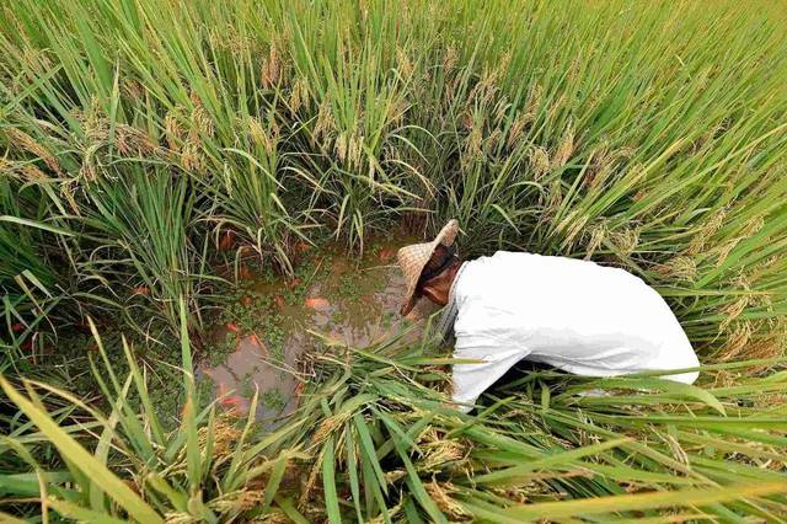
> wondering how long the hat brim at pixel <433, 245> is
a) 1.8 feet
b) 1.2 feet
b
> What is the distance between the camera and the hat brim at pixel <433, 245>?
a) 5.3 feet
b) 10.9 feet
a
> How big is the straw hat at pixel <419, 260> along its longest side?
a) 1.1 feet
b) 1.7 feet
a
